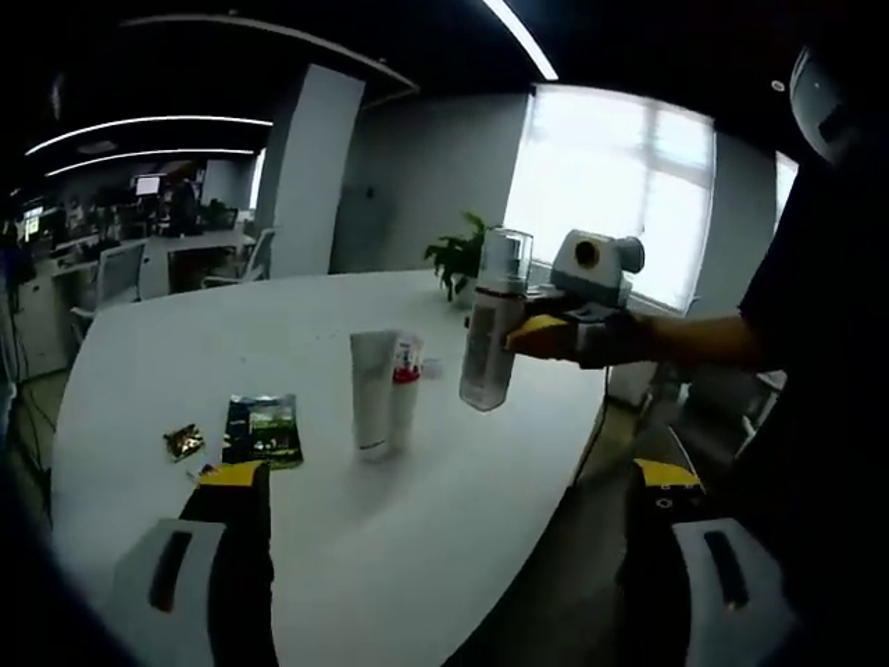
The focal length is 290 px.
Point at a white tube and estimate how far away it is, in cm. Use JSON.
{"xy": [371, 346], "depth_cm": 29.7}
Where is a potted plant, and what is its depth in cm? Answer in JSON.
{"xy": [454, 256], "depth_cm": 108.5}
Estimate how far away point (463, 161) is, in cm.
259.2
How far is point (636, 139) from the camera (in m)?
1.695
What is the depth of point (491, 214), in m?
2.573
